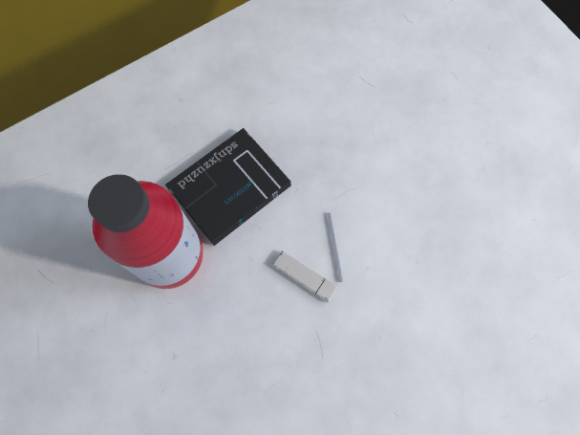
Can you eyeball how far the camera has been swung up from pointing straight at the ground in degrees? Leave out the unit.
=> 17
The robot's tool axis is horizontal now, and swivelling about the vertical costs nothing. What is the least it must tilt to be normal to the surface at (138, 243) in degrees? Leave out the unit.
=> 27
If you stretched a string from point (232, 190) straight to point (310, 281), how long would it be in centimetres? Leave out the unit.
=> 9.4
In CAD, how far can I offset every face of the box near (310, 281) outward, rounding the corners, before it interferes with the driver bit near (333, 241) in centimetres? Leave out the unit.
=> 0.4
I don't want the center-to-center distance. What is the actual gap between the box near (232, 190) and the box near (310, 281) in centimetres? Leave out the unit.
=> 3.8
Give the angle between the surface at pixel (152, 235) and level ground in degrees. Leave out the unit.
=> 63
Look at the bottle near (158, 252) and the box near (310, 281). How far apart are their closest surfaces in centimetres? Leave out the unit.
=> 5.5
